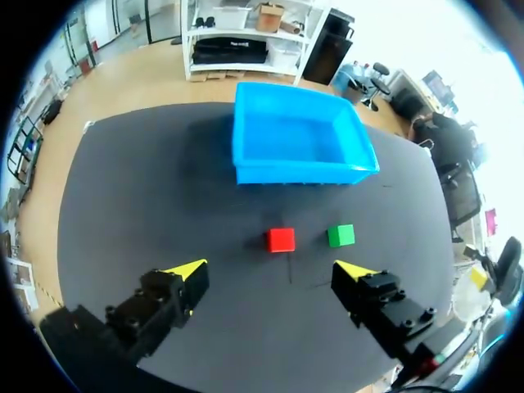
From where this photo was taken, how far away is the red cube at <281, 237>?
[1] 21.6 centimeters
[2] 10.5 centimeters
1
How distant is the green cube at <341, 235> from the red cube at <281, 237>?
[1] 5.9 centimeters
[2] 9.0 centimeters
2
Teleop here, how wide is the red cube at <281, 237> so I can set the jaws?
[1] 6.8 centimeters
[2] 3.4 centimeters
2
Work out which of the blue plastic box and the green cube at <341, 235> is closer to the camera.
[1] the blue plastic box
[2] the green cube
2
